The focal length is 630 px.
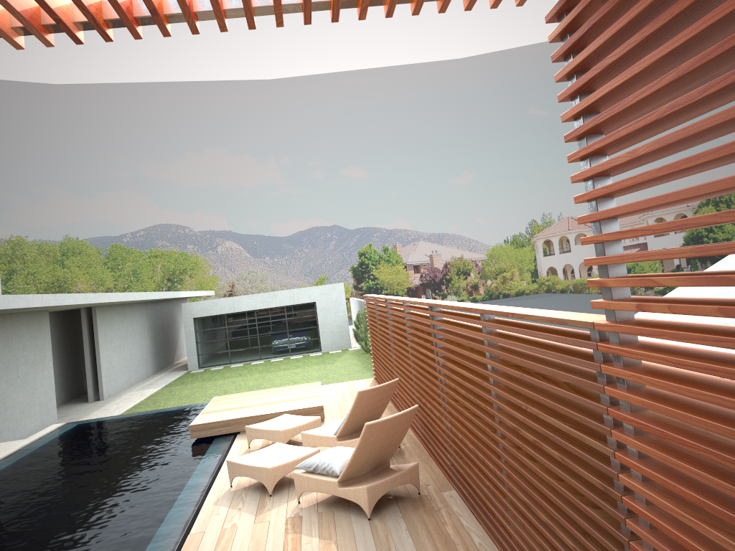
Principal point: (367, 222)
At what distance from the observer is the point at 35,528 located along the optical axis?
6.37 meters

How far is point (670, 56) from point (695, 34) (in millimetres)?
172

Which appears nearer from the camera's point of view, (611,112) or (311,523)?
(611,112)

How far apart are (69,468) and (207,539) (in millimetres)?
4347

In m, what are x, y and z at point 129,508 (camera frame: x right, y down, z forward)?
(-2.49, 2.99, 6.63)

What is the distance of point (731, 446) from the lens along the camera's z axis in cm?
188

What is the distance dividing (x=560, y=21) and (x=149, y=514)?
19.9 ft

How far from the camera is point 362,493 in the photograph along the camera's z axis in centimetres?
545

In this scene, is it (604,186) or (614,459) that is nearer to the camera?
(604,186)

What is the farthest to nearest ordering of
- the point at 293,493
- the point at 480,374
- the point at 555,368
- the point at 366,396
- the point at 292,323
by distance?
1. the point at 292,323
2. the point at 366,396
3. the point at 293,493
4. the point at 480,374
5. the point at 555,368

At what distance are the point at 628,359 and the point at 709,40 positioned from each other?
1.23 m

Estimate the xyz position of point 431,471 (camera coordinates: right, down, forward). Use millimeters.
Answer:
(662, 2565, 6539)

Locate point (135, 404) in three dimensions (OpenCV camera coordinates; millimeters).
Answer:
(-6657, 5241, 18185)

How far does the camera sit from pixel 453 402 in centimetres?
552

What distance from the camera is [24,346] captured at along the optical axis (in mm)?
14988

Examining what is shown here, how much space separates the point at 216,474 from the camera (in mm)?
7612

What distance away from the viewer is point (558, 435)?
124 inches

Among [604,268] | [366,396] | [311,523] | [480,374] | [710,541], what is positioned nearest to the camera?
[710,541]

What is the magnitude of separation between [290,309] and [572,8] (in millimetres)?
25121

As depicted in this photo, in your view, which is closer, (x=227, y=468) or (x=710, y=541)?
(x=710, y=541)

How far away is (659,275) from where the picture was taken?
6.97ft

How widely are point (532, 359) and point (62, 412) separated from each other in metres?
18.5

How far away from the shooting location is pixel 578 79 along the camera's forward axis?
243cm
